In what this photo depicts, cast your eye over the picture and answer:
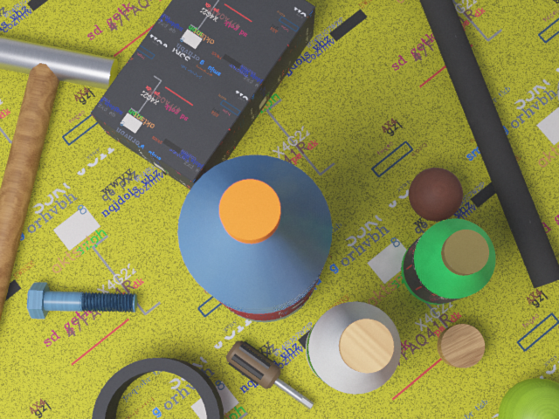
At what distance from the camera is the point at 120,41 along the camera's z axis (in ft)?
2.646

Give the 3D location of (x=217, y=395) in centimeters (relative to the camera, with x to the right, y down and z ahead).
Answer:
(-4.8, 14.3, 73.7)

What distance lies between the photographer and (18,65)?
78.1 centimetres

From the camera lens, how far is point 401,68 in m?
0.801

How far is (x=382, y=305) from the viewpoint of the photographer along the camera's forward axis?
2.531ft

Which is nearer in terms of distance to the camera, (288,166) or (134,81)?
(288,166)

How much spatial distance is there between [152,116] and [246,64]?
0.268 ft

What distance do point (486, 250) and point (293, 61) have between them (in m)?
0.246

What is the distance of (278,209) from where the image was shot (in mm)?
469

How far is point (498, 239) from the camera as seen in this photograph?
2.555 ft

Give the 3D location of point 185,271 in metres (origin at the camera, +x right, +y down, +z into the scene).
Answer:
(-0.076, 0.050, 0.777)

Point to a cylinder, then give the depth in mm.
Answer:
[460,346], 745 mm

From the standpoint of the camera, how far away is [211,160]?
0.731m

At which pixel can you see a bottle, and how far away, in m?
[256, 236], 0.467 m

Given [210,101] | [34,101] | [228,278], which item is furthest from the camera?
[34,101]

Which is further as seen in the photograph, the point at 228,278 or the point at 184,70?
the point at 184,70

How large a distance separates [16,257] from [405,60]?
359 mm

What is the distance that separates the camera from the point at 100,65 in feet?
2.546

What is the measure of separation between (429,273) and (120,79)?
0.896 ft
